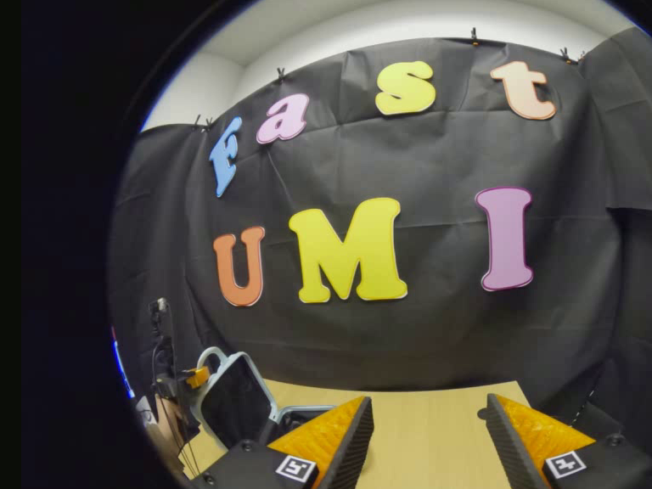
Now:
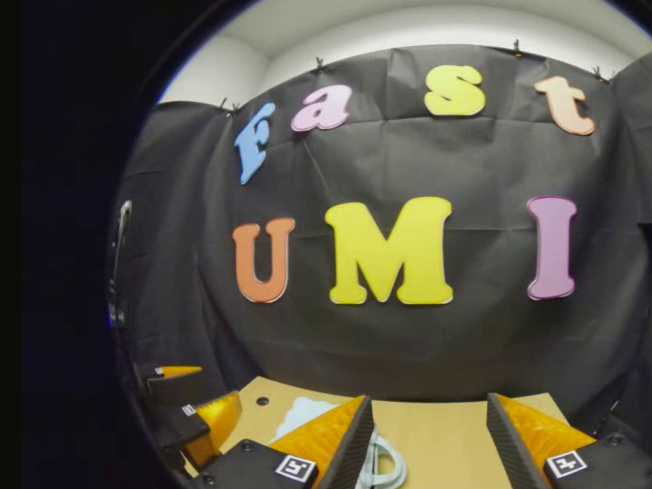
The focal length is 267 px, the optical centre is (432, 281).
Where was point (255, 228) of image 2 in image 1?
[232, 238]
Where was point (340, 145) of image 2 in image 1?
[300, 153]
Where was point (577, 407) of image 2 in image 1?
[548, 395]
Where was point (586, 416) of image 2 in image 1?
[559, 405]
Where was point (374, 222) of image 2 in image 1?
[331, 225]
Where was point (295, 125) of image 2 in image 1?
[259, 137]
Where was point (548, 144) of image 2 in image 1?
[503, 133]
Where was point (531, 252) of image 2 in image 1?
[484, 244]
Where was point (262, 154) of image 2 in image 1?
[233, 167]
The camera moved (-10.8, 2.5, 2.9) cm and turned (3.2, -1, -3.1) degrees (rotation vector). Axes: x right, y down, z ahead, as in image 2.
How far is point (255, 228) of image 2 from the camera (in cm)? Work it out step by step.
In image 1: (232, 238)
Lens distortion: too large to triangulate
Depth ≈ 77.3 cm
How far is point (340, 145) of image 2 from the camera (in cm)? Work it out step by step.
In image 1: (300, 153)
Lens distortion: too large to triangulate
Depth ≈ 68.3 cm
